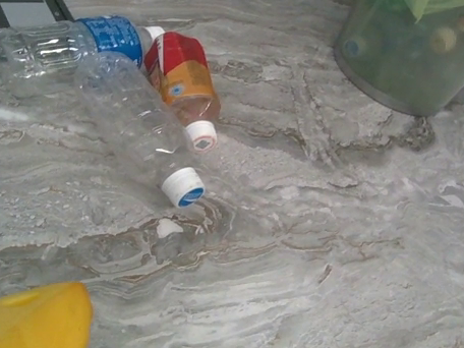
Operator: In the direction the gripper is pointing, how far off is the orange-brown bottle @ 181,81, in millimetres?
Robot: 309 millimetres.
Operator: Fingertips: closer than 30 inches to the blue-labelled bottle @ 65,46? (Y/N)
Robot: Y.
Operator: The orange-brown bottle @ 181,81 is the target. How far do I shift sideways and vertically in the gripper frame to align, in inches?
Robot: Left: 4.0 inches, down: 1.3 inches.
